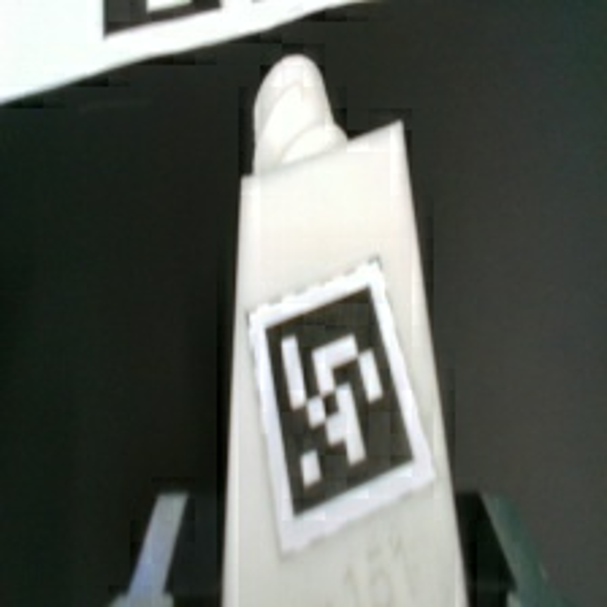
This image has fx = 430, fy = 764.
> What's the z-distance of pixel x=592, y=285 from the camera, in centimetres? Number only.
13.9
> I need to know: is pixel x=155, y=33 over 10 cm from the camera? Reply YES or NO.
YES.
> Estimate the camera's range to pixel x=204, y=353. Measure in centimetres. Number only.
12.7
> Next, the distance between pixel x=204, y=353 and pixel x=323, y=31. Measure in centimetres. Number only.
9.3
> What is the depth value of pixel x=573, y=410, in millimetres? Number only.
125
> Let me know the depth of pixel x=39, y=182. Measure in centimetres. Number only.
14.5
